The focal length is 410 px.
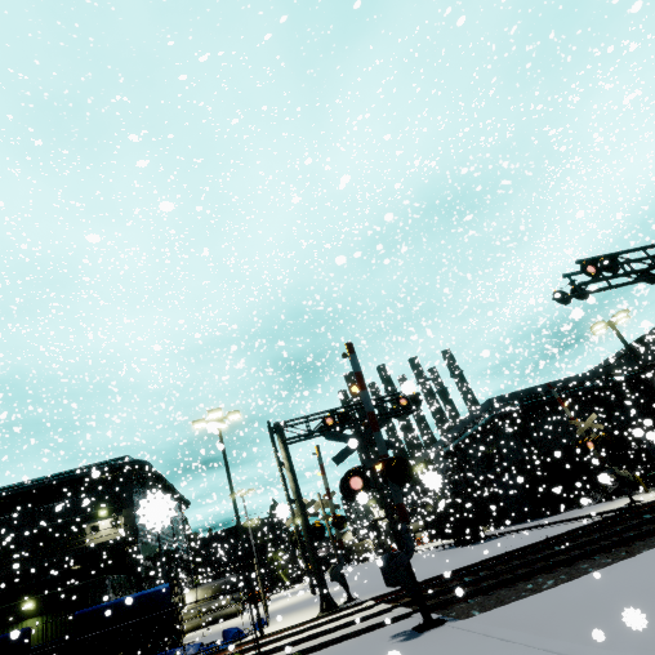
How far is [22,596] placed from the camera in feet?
91.5

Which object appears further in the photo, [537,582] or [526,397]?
[526,397]

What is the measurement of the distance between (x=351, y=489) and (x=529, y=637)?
4721 millimetres

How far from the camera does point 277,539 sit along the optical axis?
236ft

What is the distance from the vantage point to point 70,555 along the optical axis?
2729 centimetres

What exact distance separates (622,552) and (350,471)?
8324 mm

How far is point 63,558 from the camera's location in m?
27.2

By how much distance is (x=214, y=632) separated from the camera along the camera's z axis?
26.8m

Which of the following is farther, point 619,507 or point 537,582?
point 619,507

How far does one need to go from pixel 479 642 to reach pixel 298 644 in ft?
23.7

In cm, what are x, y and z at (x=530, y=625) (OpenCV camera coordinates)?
(392, 587, 785)

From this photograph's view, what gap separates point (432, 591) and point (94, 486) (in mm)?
30786

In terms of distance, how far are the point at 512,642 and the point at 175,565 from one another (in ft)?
155

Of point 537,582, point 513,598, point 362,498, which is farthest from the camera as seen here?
point 537,582

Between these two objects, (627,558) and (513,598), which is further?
(627,558)

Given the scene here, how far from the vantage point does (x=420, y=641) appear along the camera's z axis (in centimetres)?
798

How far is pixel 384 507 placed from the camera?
10199 mm

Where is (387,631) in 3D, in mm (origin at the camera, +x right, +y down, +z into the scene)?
(1476, 7683, 9833)

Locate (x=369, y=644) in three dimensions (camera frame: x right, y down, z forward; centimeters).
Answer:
(95, 740, 904)

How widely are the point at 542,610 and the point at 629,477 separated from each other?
18881mm

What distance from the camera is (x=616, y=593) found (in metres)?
8.33

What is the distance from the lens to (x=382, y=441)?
36.7 ft

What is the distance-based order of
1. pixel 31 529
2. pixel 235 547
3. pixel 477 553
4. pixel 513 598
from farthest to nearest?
pixel 235 547
pixel 31 529
pixel 477 553
pixel 513 598
